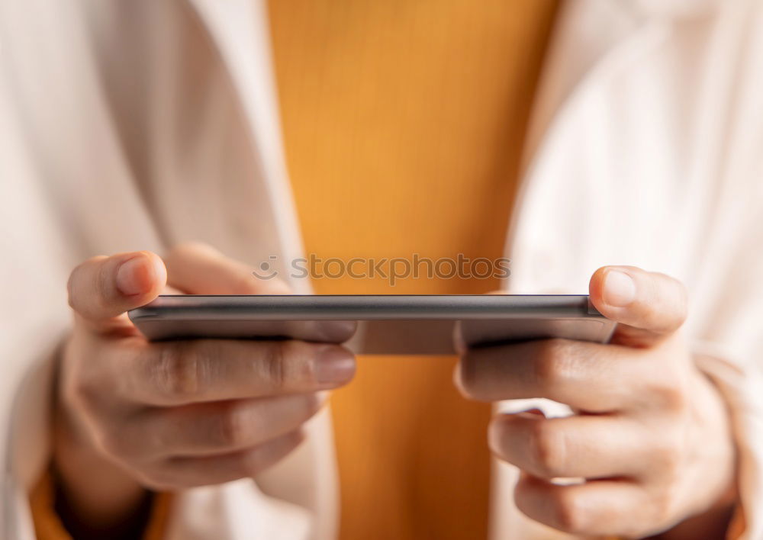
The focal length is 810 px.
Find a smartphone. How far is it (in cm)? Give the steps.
Pixel: (381, 321)
Endpoints: (129, 313), (613, 325)
Size in pixels = sqrt((613 - 129)**2 + (325 - 313)**2) = 484 px
Physical size ~ 15.0 cm
Distance from the camera = focal length * physical size / size in pixels = 810 * 15.0 / 484 = 25.1 cm
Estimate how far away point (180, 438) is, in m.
0.321
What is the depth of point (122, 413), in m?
0.329
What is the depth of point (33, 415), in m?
0.382
